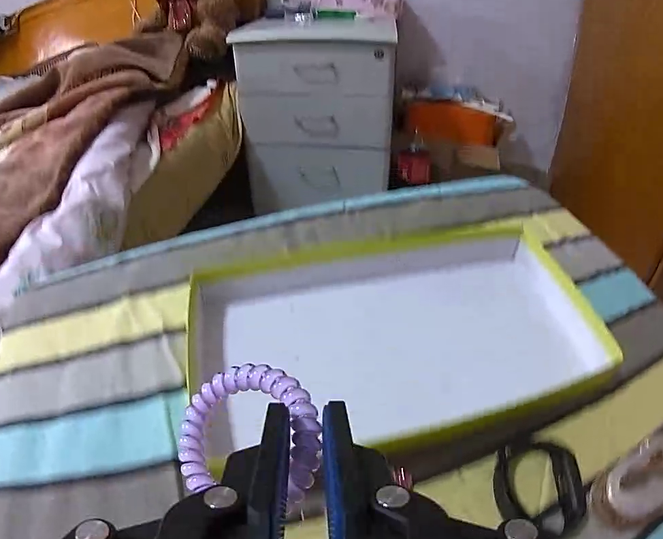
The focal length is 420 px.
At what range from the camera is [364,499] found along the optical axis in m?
0.077

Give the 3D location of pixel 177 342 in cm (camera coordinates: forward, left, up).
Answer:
(27.9, 10.9, -5.1)

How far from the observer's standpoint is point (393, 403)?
0.801ft

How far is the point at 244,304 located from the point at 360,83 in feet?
2.577

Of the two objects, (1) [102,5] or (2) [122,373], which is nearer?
(2) [122,373]

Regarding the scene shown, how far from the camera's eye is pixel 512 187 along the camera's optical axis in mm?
453

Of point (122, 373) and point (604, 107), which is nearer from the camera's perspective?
point (122, 373)

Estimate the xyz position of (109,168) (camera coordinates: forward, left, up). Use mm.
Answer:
(602, 357, 172)

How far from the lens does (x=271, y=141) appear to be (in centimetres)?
105.0

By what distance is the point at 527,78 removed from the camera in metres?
1.232

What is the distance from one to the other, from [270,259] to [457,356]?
148mm

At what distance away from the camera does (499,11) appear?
3.629 feet

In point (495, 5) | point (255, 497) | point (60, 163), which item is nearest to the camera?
point (255, 497)

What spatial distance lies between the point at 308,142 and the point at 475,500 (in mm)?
970

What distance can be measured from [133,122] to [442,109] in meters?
0.850

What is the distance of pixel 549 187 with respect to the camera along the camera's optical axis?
4.701ft

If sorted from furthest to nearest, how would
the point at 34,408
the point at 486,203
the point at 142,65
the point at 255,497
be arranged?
1. the point at 142,65
2. the point at 486,203
3. the point at 34,408
4. the point at 255,497

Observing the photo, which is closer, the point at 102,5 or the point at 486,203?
the point at 486,203

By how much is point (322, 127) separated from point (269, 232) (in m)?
0.715

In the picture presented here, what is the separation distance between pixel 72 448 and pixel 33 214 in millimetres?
471

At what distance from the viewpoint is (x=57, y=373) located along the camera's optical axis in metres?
0.253

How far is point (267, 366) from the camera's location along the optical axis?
127 mm

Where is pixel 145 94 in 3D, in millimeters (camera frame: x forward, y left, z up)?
(813, 406, 400)
